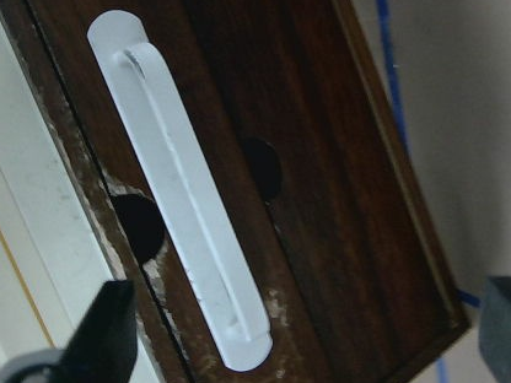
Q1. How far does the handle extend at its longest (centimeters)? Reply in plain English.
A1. I'd put the handle at 20.7 centimetres.

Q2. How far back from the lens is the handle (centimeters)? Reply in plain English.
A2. I'd estimate 28.7 centimetres.

